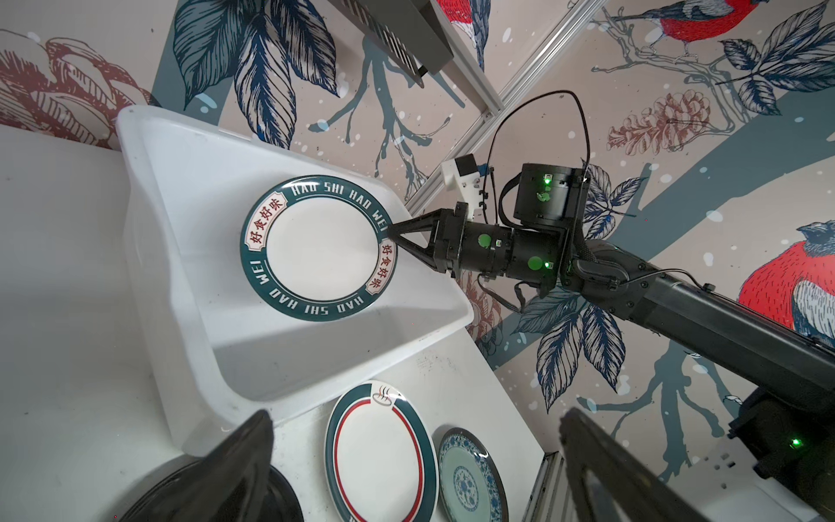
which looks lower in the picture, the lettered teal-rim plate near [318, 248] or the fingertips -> the fingertips
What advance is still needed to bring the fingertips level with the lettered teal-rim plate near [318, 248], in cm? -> 26.6
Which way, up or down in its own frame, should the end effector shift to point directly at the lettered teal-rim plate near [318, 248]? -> down
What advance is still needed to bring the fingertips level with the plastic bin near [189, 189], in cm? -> 29.2
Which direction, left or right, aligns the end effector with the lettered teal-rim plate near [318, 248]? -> left
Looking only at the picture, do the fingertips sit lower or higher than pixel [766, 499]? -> higher
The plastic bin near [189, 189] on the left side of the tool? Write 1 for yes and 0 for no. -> 1
